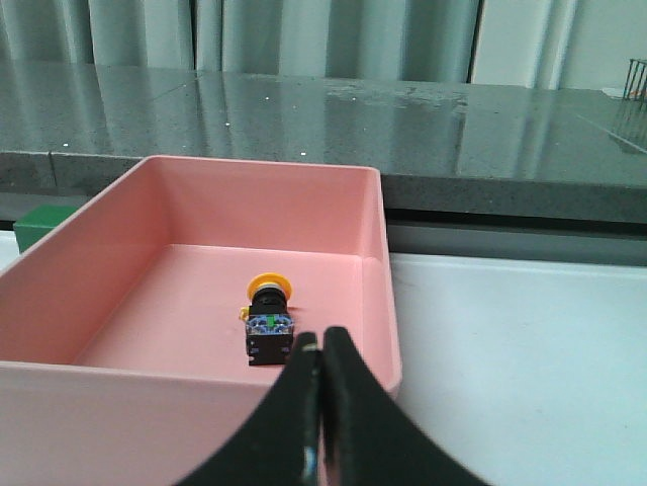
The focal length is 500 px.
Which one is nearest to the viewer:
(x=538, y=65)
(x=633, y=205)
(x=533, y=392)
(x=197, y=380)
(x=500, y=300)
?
(x=197, y=380)

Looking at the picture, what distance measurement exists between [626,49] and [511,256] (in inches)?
29.67

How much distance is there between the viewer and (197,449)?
25.0 cm

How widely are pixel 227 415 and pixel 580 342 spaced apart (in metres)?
0.326

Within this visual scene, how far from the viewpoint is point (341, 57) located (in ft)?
3.691

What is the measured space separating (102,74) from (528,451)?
97.3cm

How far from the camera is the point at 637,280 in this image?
523 mm

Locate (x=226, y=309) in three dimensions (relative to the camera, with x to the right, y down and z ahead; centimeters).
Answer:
(-8.2, 6.9, 43.9)

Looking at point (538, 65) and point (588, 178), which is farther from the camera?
point (538, 65)

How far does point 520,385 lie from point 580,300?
15.7 cm

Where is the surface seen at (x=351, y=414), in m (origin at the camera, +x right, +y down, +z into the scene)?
(0.005, 0.029, 0.078)

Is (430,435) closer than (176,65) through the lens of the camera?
Yes

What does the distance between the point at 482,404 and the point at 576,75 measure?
937 millimetres

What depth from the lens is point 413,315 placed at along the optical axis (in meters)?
0.453

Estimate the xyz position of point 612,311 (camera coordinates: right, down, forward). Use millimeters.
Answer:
(273, 75, 471)

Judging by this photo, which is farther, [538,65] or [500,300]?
[538,65]

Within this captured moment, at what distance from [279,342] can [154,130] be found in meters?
0.387

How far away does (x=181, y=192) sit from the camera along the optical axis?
52.4 cm

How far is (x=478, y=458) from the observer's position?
31.6cm

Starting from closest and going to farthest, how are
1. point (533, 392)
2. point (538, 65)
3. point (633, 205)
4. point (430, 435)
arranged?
1. point (430, 435)
2. point (533, 392)
3. point (633, 205)
4. point (538, 65)

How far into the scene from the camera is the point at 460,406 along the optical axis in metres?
0.355

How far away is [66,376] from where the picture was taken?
23.1 cm

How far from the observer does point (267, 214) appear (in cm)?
52.8
